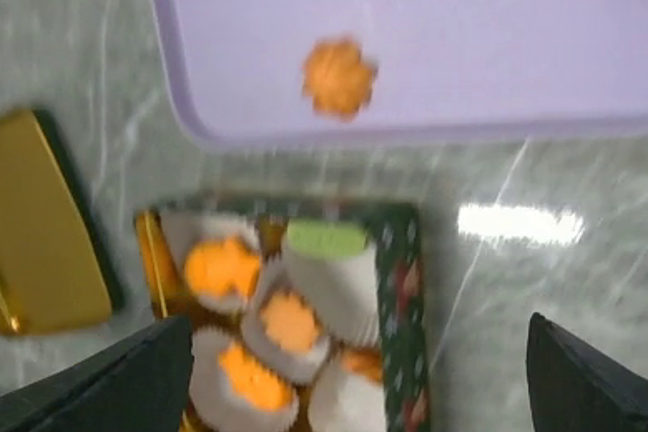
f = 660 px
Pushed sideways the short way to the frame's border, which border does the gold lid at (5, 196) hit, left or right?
left
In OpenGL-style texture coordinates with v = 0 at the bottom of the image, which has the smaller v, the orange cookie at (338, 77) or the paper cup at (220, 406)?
the paper cup
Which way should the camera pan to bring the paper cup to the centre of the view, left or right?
left
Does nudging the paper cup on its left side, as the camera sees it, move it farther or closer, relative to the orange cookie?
closer
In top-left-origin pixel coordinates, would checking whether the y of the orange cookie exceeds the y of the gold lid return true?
no
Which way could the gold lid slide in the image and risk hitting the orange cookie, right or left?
right
